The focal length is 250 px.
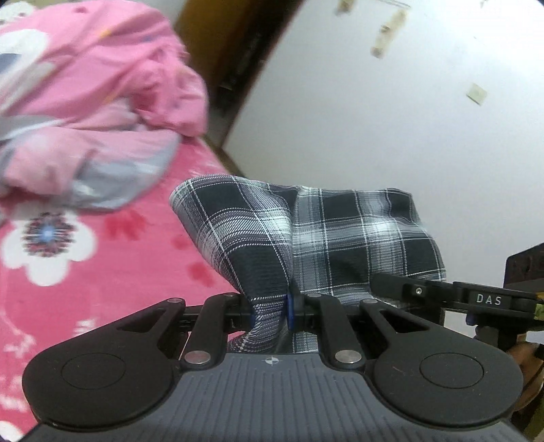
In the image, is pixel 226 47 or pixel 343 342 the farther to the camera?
pixel 226 47

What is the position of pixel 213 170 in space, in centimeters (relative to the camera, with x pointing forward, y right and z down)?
(89.9, -22.0, -19.5)

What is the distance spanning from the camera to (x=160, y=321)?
2.99 inches

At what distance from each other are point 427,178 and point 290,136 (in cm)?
89.4

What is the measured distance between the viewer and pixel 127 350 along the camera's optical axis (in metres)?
0.06

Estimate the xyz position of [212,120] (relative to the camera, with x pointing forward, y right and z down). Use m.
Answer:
(2.480, -0.644, -1.106)

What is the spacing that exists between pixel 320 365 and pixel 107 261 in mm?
511

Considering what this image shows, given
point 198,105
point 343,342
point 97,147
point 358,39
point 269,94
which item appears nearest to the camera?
point 343,342

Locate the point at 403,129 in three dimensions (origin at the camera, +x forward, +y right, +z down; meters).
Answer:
(1.061, 0.643, -0.463)

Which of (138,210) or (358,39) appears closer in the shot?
(138,210)

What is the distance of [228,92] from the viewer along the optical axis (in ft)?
8.06

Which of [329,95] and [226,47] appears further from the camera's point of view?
[226,47]

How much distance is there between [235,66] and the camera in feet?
7.30

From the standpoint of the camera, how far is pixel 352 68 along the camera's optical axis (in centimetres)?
119.8

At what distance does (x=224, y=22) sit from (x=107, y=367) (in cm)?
254.5

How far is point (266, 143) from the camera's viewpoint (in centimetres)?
171.3

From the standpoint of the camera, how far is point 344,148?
4.290 ft

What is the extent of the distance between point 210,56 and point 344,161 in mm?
1704

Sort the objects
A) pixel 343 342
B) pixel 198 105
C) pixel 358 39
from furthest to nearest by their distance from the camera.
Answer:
pixel 358 39 > pixel 198 105 > pixel 343 342

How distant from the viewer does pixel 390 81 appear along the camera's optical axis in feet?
3.49

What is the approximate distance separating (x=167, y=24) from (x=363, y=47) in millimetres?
1059

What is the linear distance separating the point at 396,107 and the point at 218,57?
1.83 m

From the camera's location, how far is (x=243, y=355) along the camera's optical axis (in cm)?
6.4
